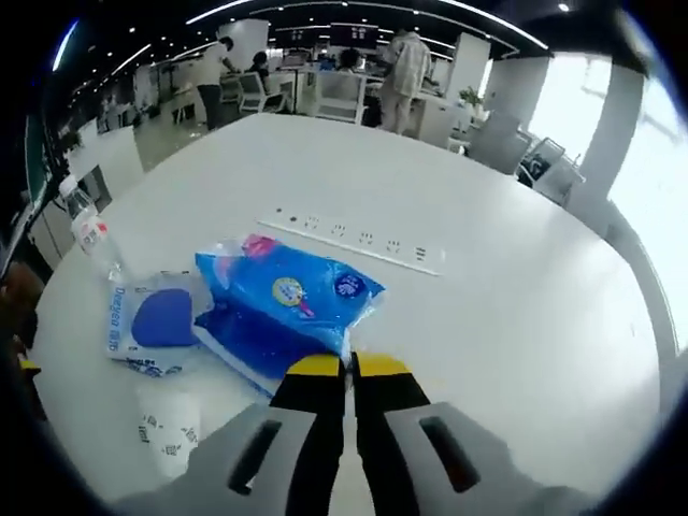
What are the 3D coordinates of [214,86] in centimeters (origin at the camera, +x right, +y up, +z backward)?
(-189.6, 239.6, -215.1)

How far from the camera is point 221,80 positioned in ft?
6.869

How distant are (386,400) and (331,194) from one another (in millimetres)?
372

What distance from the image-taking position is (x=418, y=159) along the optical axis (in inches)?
22.89

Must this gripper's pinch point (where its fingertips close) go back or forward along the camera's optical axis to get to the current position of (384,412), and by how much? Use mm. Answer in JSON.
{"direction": "back", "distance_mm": 67}

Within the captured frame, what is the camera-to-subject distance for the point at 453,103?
2.164 meters

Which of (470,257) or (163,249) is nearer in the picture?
(163,249)

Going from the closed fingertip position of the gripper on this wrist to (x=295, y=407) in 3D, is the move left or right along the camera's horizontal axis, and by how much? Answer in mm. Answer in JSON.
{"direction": "left", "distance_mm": 29}

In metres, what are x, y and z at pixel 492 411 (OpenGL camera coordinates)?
(0.165, -0.178, -0.172)

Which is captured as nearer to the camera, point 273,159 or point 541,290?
point 541,290

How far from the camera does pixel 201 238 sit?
29.1 cm

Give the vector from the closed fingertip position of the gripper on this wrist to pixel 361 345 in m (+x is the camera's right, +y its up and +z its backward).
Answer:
(0.003, -0.040, -0.096)

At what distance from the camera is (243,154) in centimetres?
48.8

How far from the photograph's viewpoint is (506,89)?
2772 millimetres

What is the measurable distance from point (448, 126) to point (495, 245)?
8.229 feet

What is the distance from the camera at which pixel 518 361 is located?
0.702ft

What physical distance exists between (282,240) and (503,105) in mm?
5172

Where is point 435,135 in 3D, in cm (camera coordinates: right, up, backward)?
(105.3, 141.3, -230.2)

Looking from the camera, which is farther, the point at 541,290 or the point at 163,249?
the point at 541,290

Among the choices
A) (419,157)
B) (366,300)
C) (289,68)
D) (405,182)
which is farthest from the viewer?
(289,68)

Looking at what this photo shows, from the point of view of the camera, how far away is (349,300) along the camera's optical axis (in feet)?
0.393

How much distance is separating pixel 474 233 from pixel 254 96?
275.3 centimetres

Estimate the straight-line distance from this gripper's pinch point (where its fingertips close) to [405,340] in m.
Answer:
0.123

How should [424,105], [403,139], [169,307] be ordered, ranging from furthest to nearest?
[424,105], [403,139], [169,307]

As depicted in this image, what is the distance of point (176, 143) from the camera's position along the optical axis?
7.915 ft

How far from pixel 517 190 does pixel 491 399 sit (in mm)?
703

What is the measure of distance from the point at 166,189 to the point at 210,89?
3.284 metres
